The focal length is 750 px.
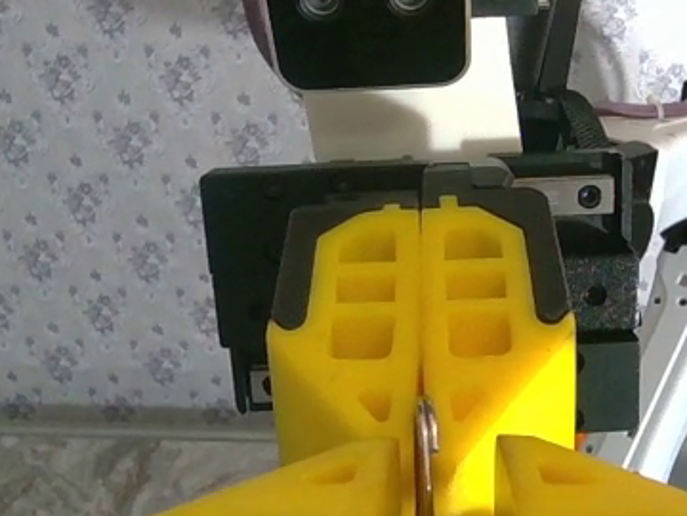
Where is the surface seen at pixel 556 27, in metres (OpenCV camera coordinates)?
(0.074, -0.080, 0.249)

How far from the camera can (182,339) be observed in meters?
0.86

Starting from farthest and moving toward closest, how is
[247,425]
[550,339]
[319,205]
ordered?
[247,425] → [319,205] → [550,339]

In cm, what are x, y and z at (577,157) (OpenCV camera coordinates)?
(5.7, -2.4, 17.7)

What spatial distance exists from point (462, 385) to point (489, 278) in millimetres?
26

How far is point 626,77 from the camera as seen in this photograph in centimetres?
66.7

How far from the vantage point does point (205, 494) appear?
0.74 meters

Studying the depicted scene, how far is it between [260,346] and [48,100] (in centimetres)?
65.0

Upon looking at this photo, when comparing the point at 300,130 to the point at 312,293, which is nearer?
the point at 312,293

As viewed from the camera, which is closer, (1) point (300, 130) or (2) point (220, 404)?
(1) point (300, 130)

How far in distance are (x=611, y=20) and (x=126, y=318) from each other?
1.943 feet

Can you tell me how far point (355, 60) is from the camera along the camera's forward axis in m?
0.16

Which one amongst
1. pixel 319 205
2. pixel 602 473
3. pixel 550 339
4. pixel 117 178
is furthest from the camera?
pixel 117 178

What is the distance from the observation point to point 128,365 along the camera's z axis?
886 mm

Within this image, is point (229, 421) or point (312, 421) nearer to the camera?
point (312, 421)

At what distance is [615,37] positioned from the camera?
2.138ft

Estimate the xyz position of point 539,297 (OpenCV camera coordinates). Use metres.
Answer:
(0.033, 0.007, 0.123)

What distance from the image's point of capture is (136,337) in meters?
0.87

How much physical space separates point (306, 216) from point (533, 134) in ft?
0.47

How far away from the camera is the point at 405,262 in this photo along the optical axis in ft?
0.44

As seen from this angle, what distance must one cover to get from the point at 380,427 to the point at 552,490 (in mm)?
35

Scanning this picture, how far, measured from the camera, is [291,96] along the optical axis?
0.72m

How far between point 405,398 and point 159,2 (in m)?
0.66
